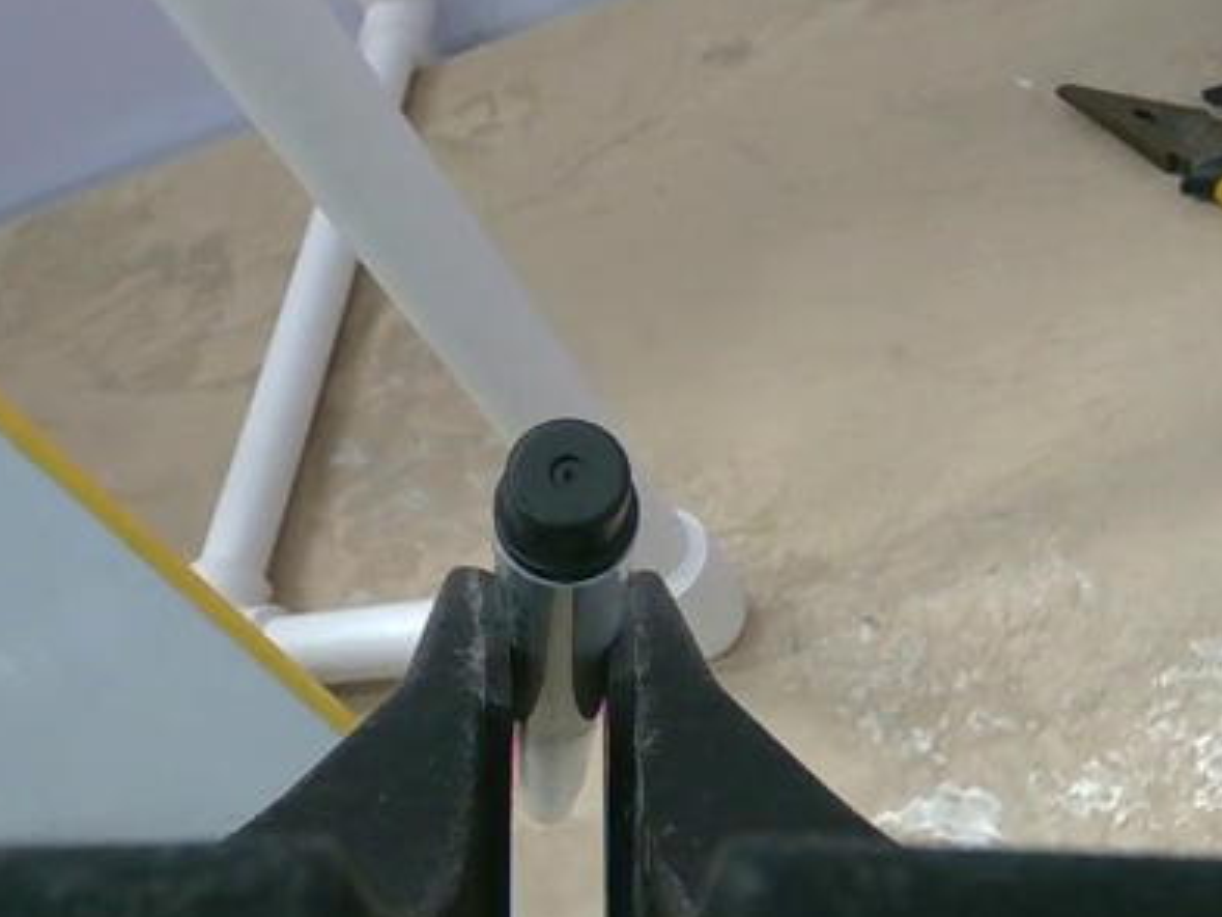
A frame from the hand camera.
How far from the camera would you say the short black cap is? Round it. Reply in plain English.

The camera is 0.10 meters from the short black cap.

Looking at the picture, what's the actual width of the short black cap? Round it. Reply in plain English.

Maybe 0.01 meters.

